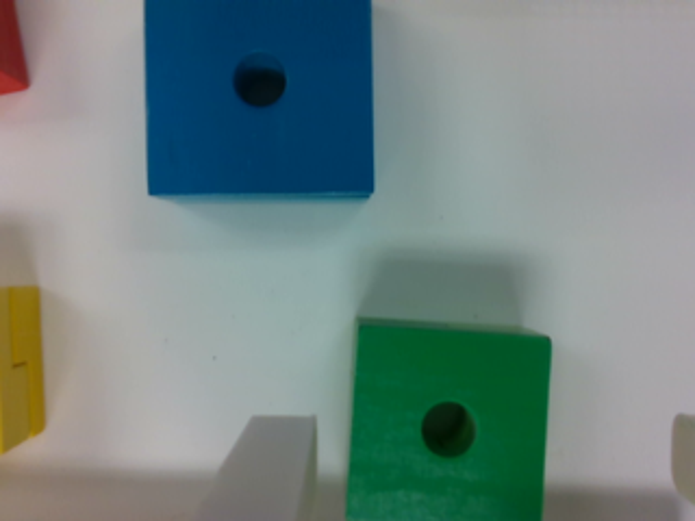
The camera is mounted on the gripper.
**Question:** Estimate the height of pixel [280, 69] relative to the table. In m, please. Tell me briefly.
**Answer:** Its height is 0.024 m.

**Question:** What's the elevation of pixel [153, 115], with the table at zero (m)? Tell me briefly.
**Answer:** It's 0.029 m up.

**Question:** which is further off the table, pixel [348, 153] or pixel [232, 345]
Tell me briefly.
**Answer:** It's pixel [348, 153].

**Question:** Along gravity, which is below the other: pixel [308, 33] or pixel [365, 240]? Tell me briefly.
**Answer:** It's pixel [365, 240].

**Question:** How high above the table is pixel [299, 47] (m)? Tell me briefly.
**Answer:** It's 0.029 m up.

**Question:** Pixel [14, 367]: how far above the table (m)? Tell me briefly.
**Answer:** Its height is 0.019 m.

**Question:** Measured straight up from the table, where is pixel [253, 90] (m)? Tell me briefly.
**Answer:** Its height is 0.015 m.

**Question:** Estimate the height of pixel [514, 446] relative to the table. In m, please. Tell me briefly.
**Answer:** Its height is 0.030 m.

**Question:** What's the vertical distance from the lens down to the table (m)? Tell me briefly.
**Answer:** It's 0.231 m up.

